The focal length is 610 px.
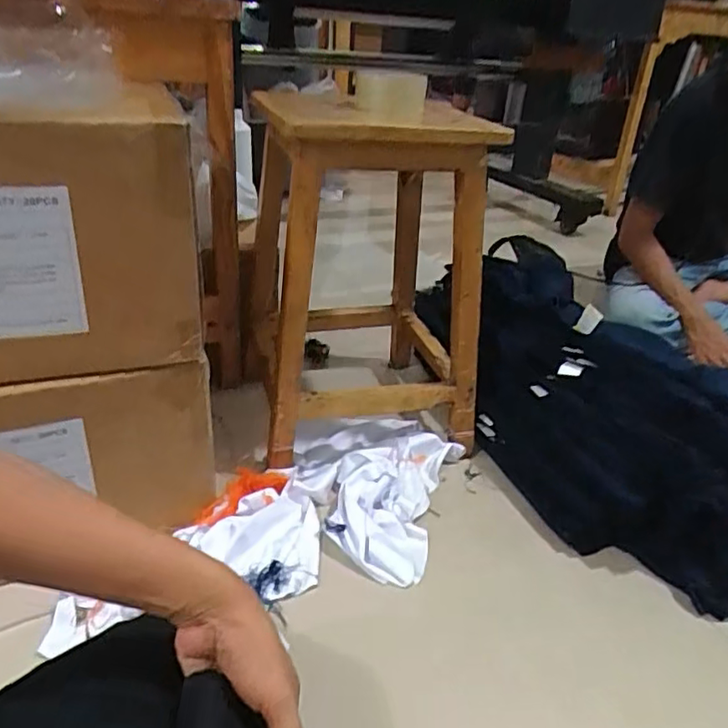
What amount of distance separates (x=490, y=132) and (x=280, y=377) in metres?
0.414

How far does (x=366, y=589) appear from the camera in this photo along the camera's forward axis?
0.753 m

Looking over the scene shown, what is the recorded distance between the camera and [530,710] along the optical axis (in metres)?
0.631

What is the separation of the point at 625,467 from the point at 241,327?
2.100 ft

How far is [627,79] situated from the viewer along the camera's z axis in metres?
2.095

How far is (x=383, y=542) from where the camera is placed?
2.632ft

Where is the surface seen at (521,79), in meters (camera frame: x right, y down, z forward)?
(0.539, -0.973, 2.092)

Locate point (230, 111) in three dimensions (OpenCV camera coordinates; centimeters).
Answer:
(-19.6, -37.0, 89.8)

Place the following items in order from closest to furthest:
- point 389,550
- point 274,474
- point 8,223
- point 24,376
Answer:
point 8,223 → point 24,376 → point 389,550 → point 274,474

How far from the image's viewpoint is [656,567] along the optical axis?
794mm

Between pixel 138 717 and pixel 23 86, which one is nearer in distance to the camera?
pixel 138 717

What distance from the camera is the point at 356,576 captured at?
76.6 cm

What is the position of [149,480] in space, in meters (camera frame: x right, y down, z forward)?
(-0.252, 0.137, 0.720)

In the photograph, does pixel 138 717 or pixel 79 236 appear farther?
pixel 79 236

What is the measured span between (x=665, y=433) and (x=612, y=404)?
0.243ft

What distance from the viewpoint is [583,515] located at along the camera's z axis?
0.873 metres

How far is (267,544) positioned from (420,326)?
1.666 feet

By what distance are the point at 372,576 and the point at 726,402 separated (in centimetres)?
48.8

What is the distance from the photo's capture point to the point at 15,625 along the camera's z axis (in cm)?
66.4

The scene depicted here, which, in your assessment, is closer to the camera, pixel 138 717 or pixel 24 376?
pixel 138 717

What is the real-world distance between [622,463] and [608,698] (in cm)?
30.7

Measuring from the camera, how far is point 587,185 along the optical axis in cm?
253.0

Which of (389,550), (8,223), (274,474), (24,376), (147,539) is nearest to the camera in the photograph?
(147,539)
